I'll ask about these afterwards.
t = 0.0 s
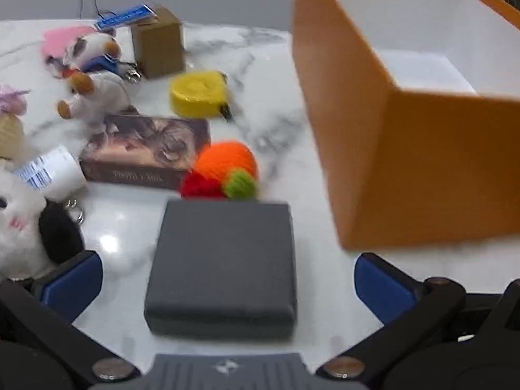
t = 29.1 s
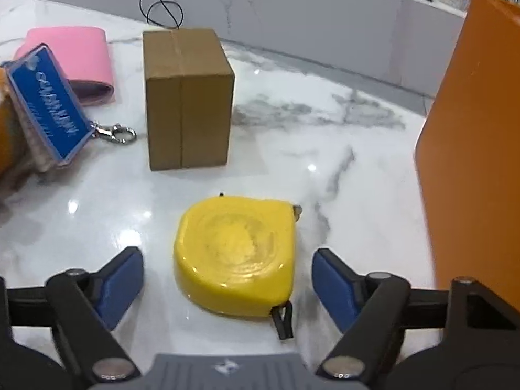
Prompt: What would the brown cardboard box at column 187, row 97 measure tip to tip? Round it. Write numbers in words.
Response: eight centimetres

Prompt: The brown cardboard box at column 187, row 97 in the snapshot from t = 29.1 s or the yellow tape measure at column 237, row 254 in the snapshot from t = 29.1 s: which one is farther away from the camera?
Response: the brown cardboard box

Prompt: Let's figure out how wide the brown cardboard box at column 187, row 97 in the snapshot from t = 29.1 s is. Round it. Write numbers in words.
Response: four centimetres

